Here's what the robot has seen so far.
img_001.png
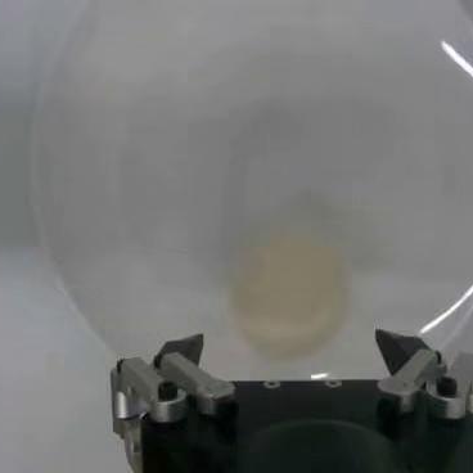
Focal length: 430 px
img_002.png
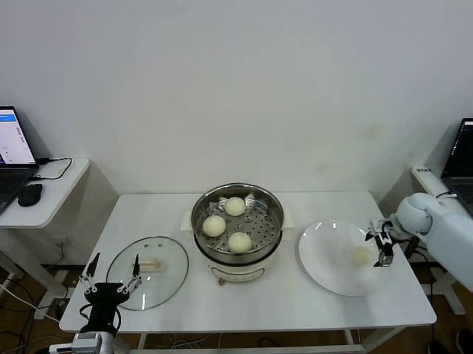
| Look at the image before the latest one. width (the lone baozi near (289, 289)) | 0.081 m. |
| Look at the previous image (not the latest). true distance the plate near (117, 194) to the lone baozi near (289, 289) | 0.128 m. |
